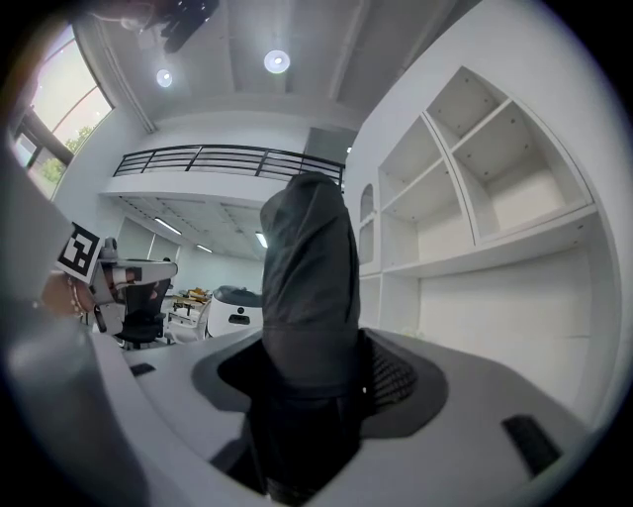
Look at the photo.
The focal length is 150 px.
Input: Let me know the depth of the spot at (279, 140).
(a) 4.58 m
(b) 1.92 m
(c) 2.96 m
Output: (c) 2.96 m
Input: Depth to the spot at (186, 189), please.
(a) 6.10 m
(b) 1.90 m
(c) 10.92 m
(d) 3.40 m
Output: (b) 1.90 m
Input: Can you tell me whether the spot at (416, 159) or the spot at (371, 119) is closer to the camera?
(a) the spot at (416, 159)
(b) the spot at (371, 119)
Output: (a) the spot at (416, 159)
Input: Where along the depth axis is the spot at (226, 194), counting from the camera?
(a) 2.04 m
(b) 3.83 m
Output: (a) 2.04 m
Input: If I'm looking through this camera, how far away is the spot at (243, 165)?
(a) 0.54 m
(b) 1.14 m
(c) 2.40 m
(d) 0.26 m
Output: (c) 2.40 m
